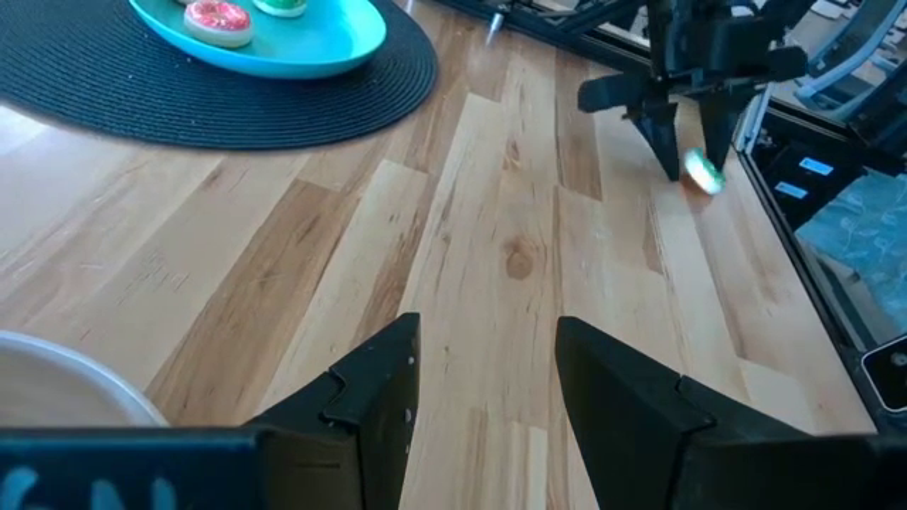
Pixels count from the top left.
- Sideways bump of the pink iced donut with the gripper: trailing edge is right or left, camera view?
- right
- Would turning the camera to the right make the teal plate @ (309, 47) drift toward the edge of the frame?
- yes
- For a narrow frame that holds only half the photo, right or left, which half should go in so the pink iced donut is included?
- left
